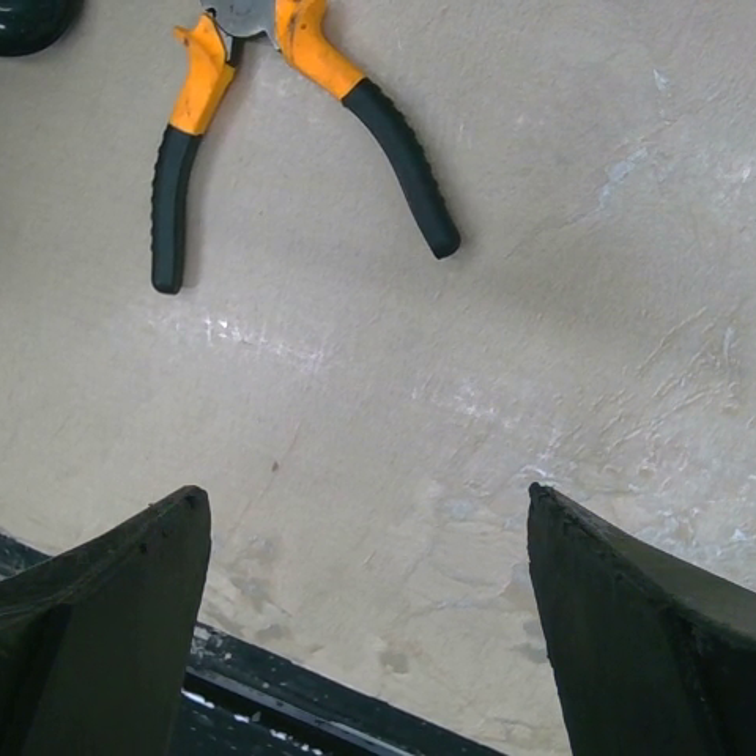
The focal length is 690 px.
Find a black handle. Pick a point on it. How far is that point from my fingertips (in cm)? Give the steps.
Where the fingertips would meet: pixel (366, 508), depth ≈ 14.8 cm
Black handle: pixel (369, 103), depth ≈ 21.1 cm
Ahead = object depth − fingertip depth = 21.1 − 14.8 = 6.3 cm
Right of the fingertips ≈ 0.0 cm
Down from the fingertips ≈ -11.4 cm
Distance = √(ahead² + right² + down²) = √(6.3² + 0.0² + (-11.4)²) = 13.0 cm
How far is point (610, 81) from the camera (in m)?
0.205
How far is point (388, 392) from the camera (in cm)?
25.5
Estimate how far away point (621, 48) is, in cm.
20.1
